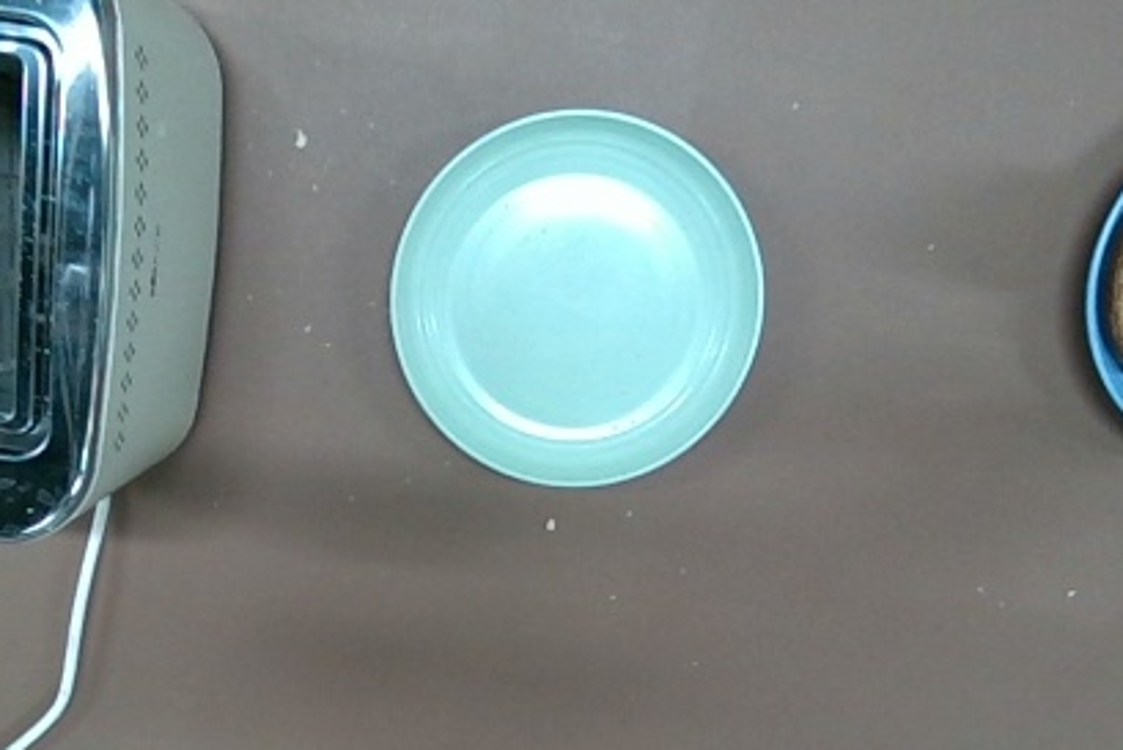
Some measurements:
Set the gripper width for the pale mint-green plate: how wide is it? 19.9 centimetres
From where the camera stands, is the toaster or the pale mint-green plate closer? The toaster
